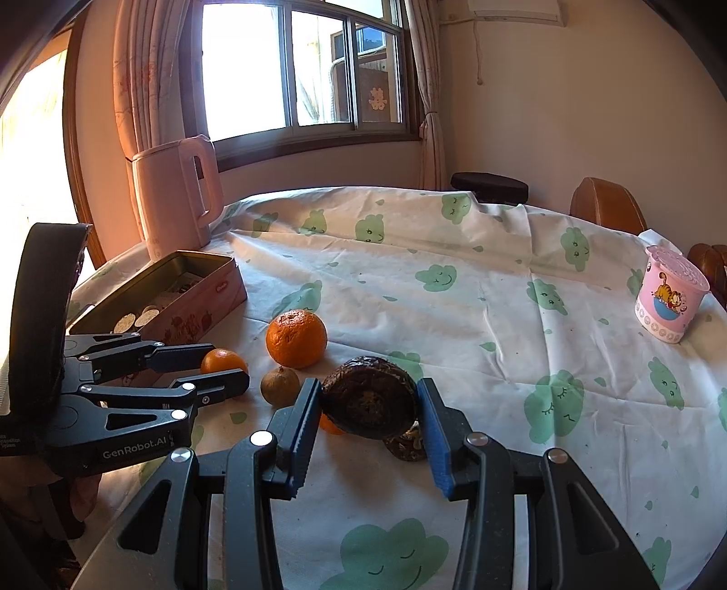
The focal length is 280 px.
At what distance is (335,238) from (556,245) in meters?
0.298

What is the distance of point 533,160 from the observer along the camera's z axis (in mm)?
1716

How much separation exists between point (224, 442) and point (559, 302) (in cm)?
32.2

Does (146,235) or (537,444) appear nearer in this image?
(537,444)

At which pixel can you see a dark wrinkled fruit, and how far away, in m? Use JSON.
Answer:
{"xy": [370, 397], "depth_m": 0.105}

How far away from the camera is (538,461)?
0.064 metres

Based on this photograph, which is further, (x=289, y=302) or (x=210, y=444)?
(x=289, y=302)

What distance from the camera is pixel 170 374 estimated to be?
196 millimetres

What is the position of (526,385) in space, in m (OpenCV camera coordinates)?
(0.112, 0.051, 0.168)

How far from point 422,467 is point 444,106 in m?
2.623

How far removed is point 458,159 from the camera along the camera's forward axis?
213.8 cm

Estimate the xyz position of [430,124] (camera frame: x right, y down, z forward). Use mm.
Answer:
(518, -1514, 1831)

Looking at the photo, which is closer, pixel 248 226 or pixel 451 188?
pixel 248 226

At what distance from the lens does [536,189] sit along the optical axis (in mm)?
1831

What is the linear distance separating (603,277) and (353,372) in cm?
35.4

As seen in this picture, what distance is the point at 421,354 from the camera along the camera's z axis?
0.206m

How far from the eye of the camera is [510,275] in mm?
294

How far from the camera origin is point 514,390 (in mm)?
168
